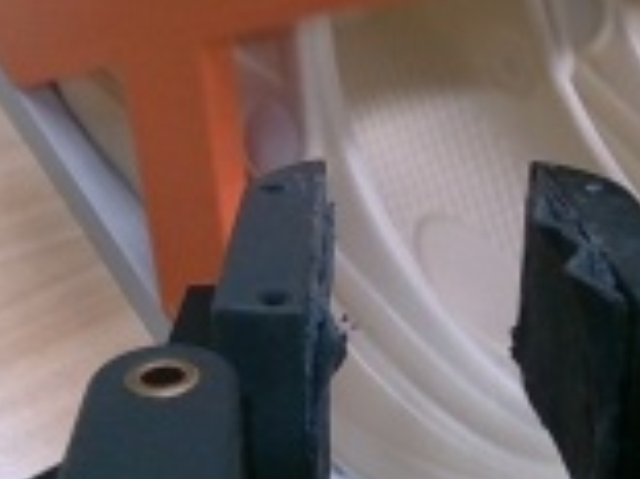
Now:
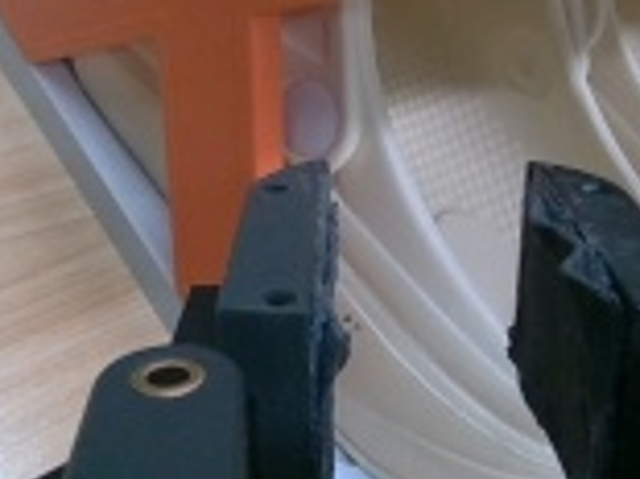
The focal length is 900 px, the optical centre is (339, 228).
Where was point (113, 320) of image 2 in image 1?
[101, 338]
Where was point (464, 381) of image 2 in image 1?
[436, 397]
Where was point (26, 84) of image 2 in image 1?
[15, 109]
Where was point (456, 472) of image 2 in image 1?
out of view
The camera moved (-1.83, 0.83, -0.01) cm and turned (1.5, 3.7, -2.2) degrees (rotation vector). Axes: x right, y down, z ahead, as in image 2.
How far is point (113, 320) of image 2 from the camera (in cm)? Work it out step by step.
In image 1: (101, 338)
Lens distortion: small
With the camera's turn undone = (101, 338) rotated by (-1.5, -3.7, 2.2) degrees = (32, 354)
Parallax in x = 32 - 113 = -81 px
Pixels from centre = 32 - 339 = -307 px
Depth = (focal length * move right - pixels from centre * move ahead) / parallax = (900 * (-1.83) - (-307) * (-0.01)) / (-81) = (-1647 - 3.07) / (-81) = -1650.07 / (-81) = 20.4 cm
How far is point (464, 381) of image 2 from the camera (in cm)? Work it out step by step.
In image 1: (436, 397)
Lens distortion: small
With the camera's turn undone = (436, 397) rotated by (-1.5, -3.7, 2.2) degrees = (371, 423)
Parallax in x = 371 - 464 = -93 px
Pixels from centre = 371 - 339 = 32 px
Depth = (focal length * move right - pixels from centre * move ahead) / parallax = (900 * (-1.83) - 32 * (-0.01)) / (-93) = (-1647 - (-0.32)) / (-93) = -1646.68 / (-93) = 17.7 cm
